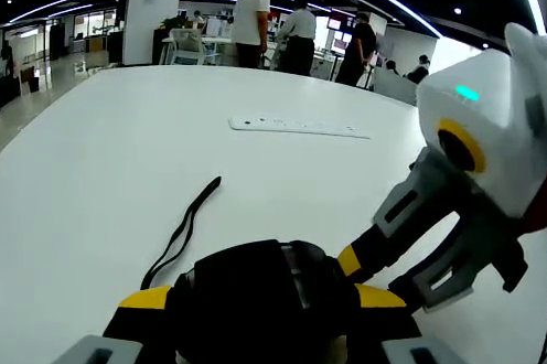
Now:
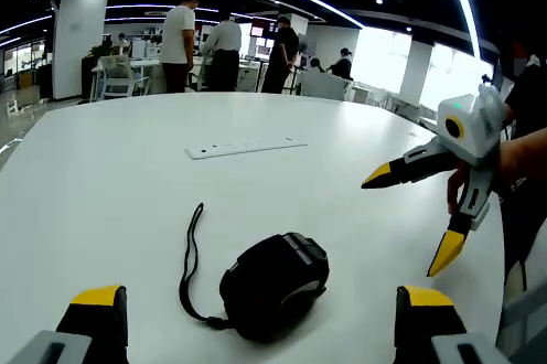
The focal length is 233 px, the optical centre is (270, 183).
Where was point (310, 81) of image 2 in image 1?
[384, 81]
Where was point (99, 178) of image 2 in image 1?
[122, 133]
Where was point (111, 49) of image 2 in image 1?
[184, 22]
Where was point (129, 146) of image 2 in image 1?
[168, 107]
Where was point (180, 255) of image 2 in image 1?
[169, 234]
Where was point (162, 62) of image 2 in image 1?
[235, 41]
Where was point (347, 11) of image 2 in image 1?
[426, 17]
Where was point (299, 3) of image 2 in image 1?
[377, 2]
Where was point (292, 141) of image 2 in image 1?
[353, 132]
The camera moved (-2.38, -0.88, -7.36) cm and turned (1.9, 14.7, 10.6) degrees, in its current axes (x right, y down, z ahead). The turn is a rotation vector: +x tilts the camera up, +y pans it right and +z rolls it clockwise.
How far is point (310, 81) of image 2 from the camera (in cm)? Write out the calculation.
Match in image 1: (384, 81)
Lens distortion: too large to triangulate
Depth ≈ 145.9 cm
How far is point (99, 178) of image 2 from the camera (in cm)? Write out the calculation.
Match in image 1: (122, 133)
Lens distortion: too large to triangulate
Depth ≈ 30.4 cm
